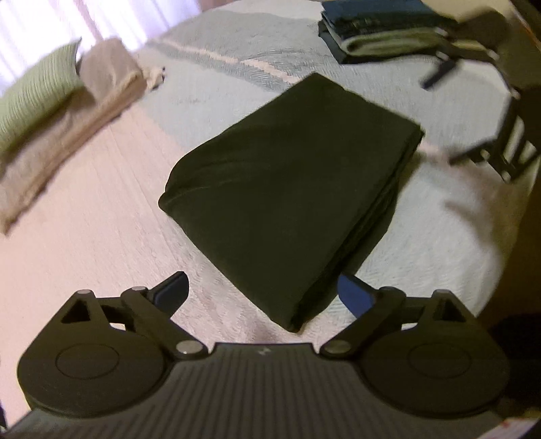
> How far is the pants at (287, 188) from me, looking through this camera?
roughly 298 mm
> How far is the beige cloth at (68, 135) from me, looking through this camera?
roughly 479 mm
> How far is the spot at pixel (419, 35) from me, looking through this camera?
roughly 366 mm
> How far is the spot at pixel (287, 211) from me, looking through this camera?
roughly 285 mm
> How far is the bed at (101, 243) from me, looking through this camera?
roughly 370 mm
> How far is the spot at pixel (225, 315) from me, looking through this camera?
roughly 276 mm
